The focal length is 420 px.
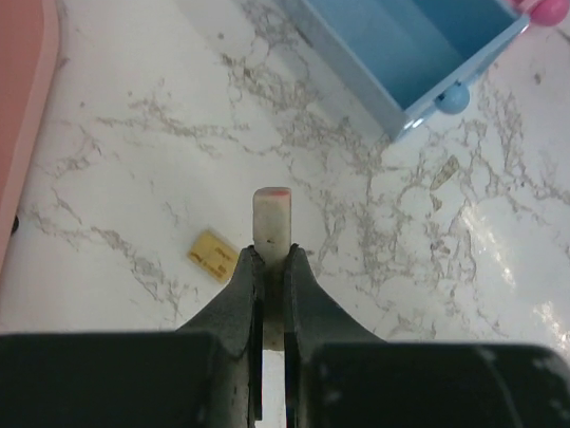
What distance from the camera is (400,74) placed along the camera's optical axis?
0.907ft

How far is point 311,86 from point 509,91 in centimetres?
13.1

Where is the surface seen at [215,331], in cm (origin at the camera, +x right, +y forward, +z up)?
(-1.3, 7.8, -2.2)

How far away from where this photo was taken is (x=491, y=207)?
0.269 metres

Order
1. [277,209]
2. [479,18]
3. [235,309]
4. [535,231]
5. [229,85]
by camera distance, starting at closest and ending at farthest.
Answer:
1. [235,309]
2. [277,209]
3. [479,18]
4. [535,231]
5. [229,85]

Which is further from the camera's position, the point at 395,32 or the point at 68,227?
the point at 68,227

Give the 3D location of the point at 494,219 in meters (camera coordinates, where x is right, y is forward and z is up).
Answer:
(0.136, 0.269, -0.003)

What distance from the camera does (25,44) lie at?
0.940 feet

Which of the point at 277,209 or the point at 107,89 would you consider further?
the point at 107,89

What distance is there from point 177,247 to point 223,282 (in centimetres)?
4.2

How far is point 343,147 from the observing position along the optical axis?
0.929 ft

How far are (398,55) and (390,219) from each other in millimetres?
111

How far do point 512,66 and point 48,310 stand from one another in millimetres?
371

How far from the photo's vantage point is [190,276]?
0.294m

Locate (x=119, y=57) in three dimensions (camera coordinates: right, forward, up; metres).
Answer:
(-0.125, 0.308, 0.118)

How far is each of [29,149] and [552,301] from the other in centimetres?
37.1

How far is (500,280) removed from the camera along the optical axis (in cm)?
26.7

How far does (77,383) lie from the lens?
1.26 inches

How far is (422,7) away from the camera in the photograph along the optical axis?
0.270 meters

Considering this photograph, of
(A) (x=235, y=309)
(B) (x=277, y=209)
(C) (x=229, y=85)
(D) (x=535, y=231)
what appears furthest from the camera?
(C) (x=229, y=85)

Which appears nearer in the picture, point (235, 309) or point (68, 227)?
point (235, 309)

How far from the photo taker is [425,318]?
0.892 ft

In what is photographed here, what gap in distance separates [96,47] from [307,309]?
0.999 feet
